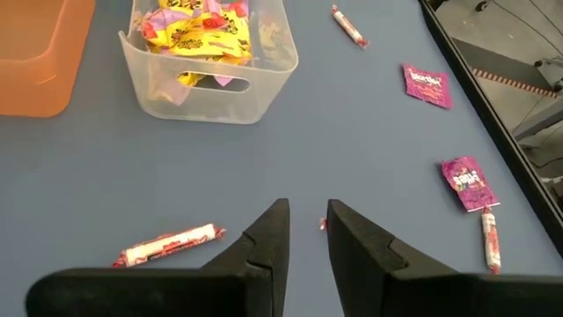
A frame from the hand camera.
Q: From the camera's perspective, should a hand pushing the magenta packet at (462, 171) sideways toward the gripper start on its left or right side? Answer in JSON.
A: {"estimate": "right"}
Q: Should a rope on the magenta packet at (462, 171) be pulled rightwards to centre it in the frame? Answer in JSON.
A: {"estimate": "no"}
